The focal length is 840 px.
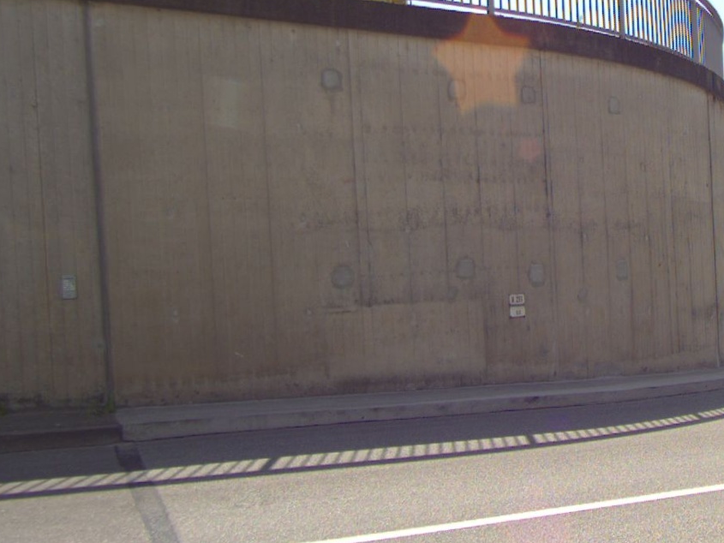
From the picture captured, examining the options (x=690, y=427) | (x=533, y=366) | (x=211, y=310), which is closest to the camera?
(x=690, y=427)

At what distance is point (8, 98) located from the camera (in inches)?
349

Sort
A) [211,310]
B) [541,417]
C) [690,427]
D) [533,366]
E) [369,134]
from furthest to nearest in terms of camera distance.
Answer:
[533,366] → [369,134] → [211,310] → [541,417] → [690,427]

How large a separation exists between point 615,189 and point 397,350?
13.2 ft

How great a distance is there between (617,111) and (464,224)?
3.07 meters

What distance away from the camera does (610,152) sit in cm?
1152

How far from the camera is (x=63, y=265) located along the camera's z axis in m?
8.94

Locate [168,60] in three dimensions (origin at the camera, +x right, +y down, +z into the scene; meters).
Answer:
(-1.92, -2.09, 9.33)

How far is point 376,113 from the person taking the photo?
10100 millimetres

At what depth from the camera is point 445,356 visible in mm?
10324

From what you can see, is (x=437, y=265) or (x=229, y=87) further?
(x=437, y=265)

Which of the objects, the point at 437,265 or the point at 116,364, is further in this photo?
the point at 437,265

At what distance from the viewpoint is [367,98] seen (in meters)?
10.0

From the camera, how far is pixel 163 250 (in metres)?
9.24

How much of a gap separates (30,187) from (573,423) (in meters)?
5.68

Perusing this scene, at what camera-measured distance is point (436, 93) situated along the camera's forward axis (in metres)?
10.3

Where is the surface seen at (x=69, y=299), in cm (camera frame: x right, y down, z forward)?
(-275, 27, 898)

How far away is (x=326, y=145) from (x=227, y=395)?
112 inches

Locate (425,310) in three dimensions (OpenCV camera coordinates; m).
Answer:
(0.78, 0.45, 10.25)

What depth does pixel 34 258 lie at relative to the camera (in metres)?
8.87

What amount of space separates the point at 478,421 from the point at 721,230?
26.2ft

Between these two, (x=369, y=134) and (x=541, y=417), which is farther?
(x=369, y=134)

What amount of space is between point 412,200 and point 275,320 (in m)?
2.09
